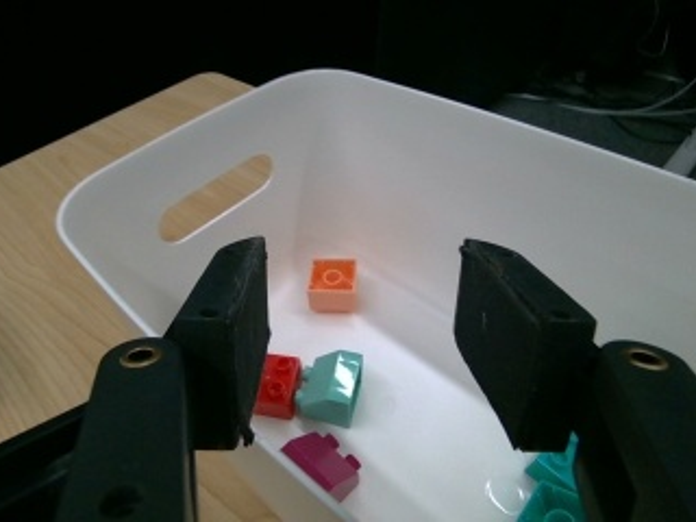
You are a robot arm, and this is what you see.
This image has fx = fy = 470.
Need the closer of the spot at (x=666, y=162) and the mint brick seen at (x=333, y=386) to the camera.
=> the mint brick seen at (x=333, y=386)
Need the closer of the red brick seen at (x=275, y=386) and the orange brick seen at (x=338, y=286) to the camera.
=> the red brick
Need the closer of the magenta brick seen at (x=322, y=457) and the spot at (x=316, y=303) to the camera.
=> the magenta brick seen at (x=322, y=457)
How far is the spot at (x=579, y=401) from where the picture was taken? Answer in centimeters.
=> about 7.8 cm
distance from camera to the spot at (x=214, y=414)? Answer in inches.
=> about 3.1 in
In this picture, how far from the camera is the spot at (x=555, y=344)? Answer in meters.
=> about 0.075 m
